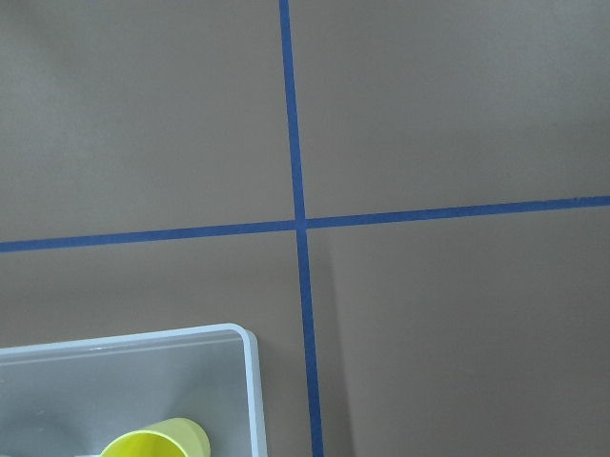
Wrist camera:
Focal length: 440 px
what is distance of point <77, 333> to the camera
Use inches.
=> That's 16.5in.
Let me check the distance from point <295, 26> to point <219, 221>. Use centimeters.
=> ~22.1cm
